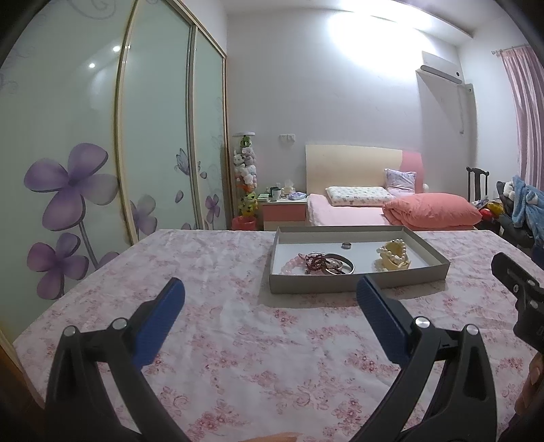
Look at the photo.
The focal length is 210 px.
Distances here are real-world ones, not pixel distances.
Distance (pixel <203, 163>, pixel <133, 217>): 0.94 m.
3D distance between pixel <235, 80> and pixel <180, 57>: 1.07 m.
pixel <235, 80> depth from viewpoint: 2.04 m.
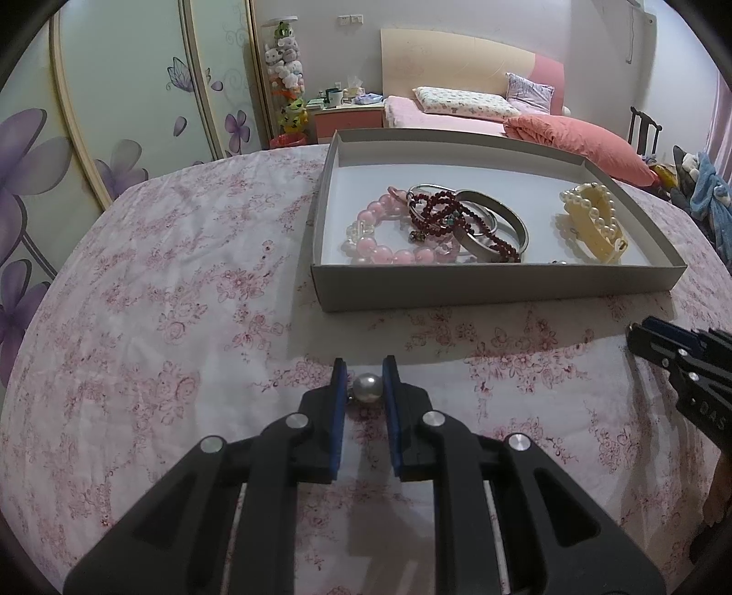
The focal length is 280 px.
Distance (pixel <329, 90>, pixel <321, 508>): 2.12 m.
3D distance between pixel <281, 371> and pixel <443, 173>: 0.23 m.
pixel <551, 420> depth from viewpoint: 0.11 m.
